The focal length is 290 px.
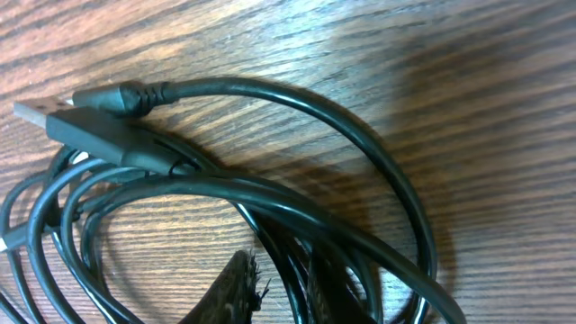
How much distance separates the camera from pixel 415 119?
0.076 meters

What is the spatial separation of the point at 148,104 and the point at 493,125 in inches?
3.89

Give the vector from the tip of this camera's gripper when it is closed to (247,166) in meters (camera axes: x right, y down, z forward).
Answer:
(-0.012, -0.033, 0.001)

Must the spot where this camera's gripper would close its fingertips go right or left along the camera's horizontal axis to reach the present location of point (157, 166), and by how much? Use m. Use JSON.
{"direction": "left", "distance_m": 0.036}

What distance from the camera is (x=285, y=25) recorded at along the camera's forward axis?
77 mm

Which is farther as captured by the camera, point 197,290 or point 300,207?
point 197,290

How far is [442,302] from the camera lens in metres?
0.080

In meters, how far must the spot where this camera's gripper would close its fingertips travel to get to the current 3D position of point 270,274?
0.017

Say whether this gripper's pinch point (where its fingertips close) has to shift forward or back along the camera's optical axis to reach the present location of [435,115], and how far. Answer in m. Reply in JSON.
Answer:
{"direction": "back", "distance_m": 0.020}

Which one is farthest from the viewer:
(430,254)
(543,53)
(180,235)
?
(180,235)

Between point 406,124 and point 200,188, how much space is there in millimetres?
61

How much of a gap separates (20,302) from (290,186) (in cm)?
19.4

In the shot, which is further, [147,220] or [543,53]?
[147,220]

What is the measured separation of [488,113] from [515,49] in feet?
0.049

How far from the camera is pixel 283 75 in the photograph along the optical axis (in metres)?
0.082

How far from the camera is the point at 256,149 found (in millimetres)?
92

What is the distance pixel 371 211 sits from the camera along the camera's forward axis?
88mm

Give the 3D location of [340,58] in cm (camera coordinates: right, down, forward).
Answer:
(1.4, -2.7, 7.6)

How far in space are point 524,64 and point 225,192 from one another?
0.267ft

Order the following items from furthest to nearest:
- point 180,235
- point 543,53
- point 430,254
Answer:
1. point 180,235
2. point 430,254
3. point 543,53

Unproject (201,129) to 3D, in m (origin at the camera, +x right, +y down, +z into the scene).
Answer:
(-0.028, -0.010, 0.096)

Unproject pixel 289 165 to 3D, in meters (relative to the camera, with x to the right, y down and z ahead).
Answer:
(0.001, 0.001, 0.091)

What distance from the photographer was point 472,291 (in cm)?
8.8

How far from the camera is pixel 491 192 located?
0.252 ft

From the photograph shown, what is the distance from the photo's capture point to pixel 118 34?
0.093 metres
